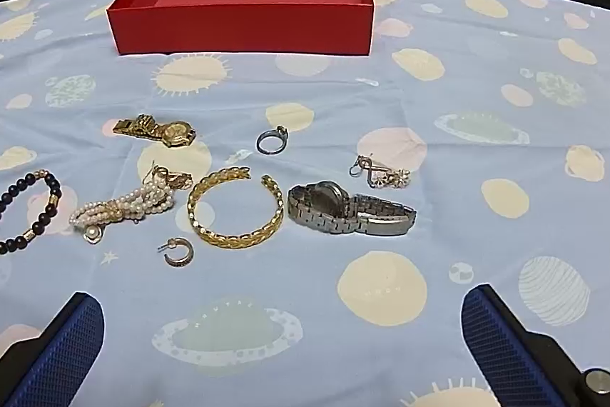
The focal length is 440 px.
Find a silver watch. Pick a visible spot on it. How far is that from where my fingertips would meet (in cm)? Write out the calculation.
Where the fingertips would meet: pixel (281, 283), depth ≈ 12.9 cm
Silver watch: pixel (323, 206), depth ≈ 24.7 cm
Forward = object depth − fingertip depth = 24.7 − 12.9 = 11.8 cm
Right of the fingertips ≈ 2.4 cm
Down from the fingertips ≈ -1.2 cm
Total distance = √(forward² + right² + down²) = √(11.8² + 2.4² + (-1.2)²) = 12.1 cm
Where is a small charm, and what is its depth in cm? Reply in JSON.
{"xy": [173, 133], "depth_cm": 31.2}
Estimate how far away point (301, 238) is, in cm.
24.7
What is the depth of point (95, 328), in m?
0.10
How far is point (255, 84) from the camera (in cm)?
35.0
